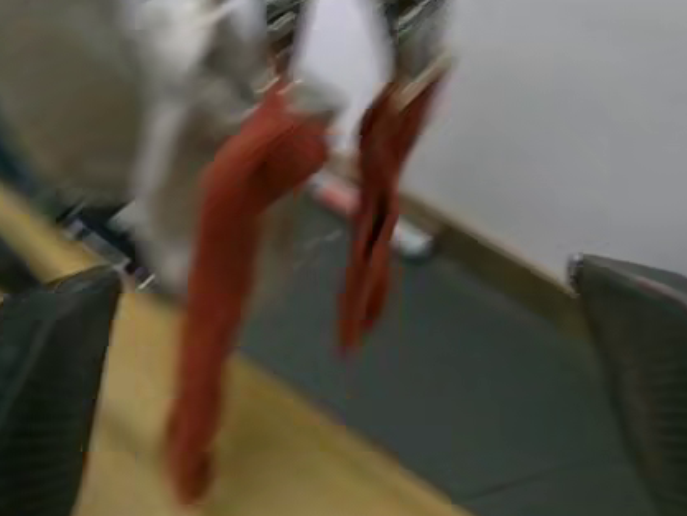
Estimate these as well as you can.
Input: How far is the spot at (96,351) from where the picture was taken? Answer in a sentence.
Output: From where the picture was taken, the spot at (96,351) is about 0.092 m away.
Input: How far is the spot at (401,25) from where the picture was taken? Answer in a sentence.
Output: From where the picture was taken, the spot at (401,25) is about 0.220 m away.
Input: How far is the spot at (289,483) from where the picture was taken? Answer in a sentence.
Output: From where the picture was taken, the spot at (289,483) is about 0.324 m away.
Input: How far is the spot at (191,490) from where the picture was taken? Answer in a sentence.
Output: From where the picture was taken, the spot at (191,490) is about 0.288 m away.
